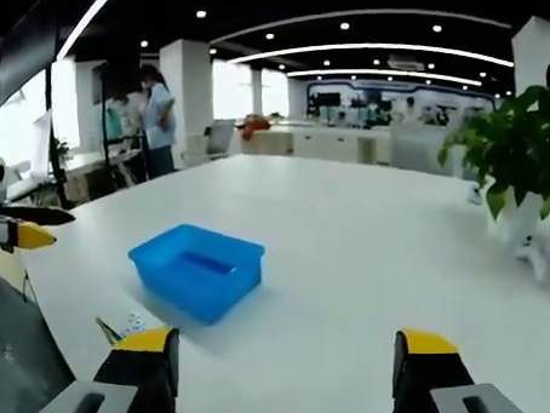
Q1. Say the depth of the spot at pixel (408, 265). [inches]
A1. 14

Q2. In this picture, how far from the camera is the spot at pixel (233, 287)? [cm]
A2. 28

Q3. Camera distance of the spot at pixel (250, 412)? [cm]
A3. 17

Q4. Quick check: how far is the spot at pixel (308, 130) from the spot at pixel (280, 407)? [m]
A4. 3.00

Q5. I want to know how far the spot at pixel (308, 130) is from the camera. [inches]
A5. 116

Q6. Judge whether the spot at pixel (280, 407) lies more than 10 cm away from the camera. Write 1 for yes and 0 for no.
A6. 1

